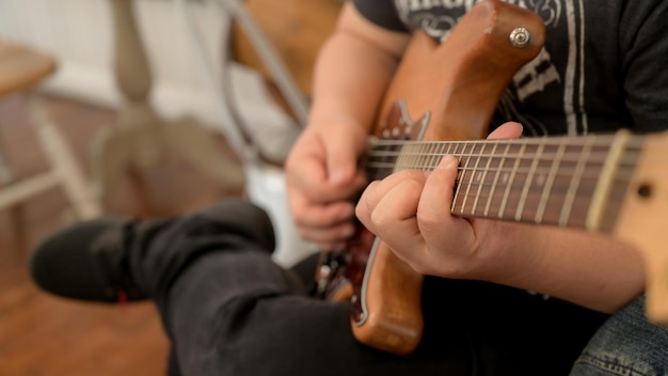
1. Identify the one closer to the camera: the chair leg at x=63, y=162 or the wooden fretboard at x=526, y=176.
The wooden fretboard.
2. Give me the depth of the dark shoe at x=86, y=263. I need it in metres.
~1.791 metres.
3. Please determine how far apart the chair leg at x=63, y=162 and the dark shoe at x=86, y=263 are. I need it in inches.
~44.7 inches.
